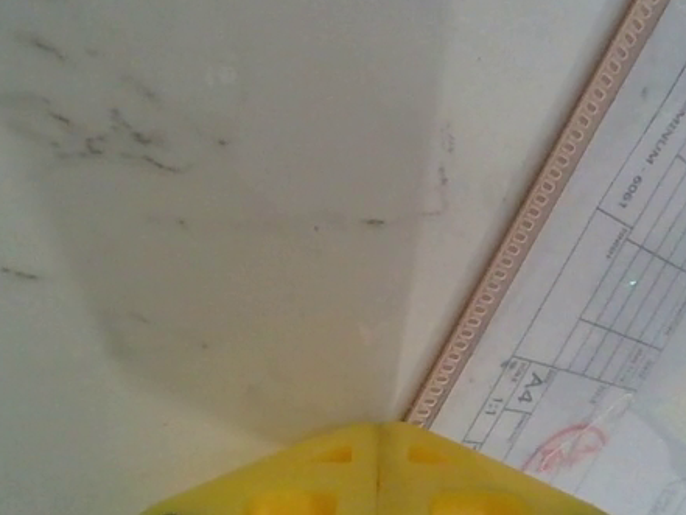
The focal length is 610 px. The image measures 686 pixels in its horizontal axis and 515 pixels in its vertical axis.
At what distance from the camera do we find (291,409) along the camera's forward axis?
0.278 feet

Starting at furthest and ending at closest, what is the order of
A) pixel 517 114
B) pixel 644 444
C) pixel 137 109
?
pixel 644 444
pixel 517 114
pixel 137 109

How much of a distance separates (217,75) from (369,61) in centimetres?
1.7

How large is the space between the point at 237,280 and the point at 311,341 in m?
0.014

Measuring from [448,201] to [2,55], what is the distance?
0.175 feet

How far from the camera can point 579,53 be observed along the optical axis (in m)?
0.081

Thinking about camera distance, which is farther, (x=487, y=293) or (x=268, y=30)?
(x=487, y=293)

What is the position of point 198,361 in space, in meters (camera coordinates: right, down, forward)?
(-0.018, 0.013, 0.076)

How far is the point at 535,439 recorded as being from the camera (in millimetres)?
112

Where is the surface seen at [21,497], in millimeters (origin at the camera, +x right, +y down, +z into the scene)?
(-38, 28, 73)

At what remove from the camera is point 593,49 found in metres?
0.082

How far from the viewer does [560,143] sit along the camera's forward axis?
0.284 ft

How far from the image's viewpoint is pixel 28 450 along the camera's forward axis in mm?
71

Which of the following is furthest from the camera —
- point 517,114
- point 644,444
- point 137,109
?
point 644,444

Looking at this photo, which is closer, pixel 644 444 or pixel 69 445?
pixel 69 445

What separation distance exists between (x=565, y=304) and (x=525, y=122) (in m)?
0.034

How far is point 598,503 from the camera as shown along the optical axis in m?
0.132

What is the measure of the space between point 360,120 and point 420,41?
12 mm

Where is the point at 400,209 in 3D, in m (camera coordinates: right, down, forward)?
(0.008, -0.006, 0.079)

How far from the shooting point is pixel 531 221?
9.0cm

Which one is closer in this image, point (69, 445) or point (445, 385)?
point (69, 445)

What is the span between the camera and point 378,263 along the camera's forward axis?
82 millimetres
